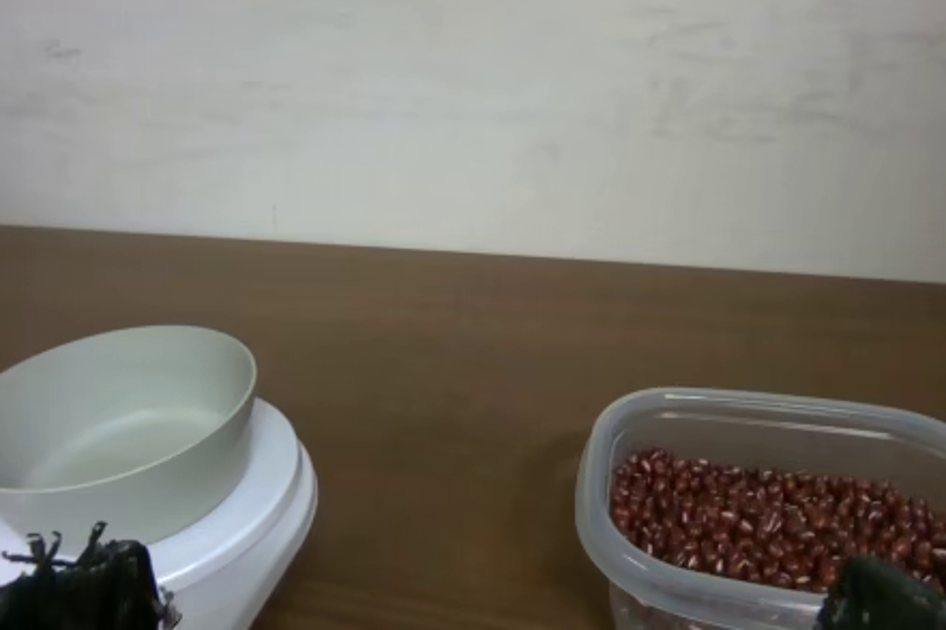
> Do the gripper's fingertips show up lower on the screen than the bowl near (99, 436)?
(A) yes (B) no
(A) yes
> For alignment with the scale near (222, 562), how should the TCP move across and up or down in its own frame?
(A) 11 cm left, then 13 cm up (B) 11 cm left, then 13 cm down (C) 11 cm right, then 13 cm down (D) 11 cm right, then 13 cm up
(B) 11 cm left, then 13 cm down
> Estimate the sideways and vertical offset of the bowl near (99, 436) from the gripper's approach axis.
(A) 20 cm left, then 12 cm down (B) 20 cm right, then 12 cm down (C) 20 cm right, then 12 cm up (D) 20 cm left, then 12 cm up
(A) 20 cm left, then 12 cm down
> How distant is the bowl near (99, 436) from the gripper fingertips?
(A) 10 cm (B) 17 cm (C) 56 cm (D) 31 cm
(D) 31 cm
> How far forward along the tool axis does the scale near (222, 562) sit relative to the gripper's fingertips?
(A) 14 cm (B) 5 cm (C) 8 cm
(A) 14 cm
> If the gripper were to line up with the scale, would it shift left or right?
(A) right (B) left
(B) left
